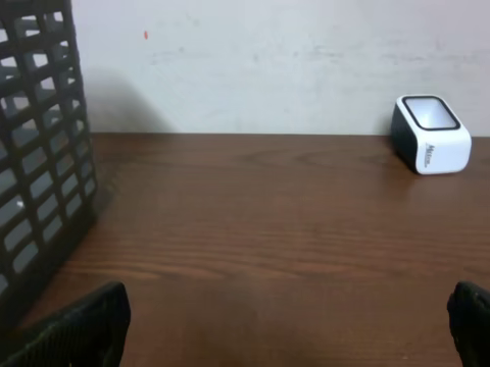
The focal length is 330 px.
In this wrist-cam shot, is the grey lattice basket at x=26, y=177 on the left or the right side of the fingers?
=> The answer is left.
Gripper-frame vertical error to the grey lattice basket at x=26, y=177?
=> It's 3.5 centimeters down in the gripper's frame.
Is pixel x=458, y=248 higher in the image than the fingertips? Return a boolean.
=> True.
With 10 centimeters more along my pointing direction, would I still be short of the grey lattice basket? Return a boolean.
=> true
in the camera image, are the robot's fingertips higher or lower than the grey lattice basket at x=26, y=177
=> The robot's fingertips are lower in the camera image.
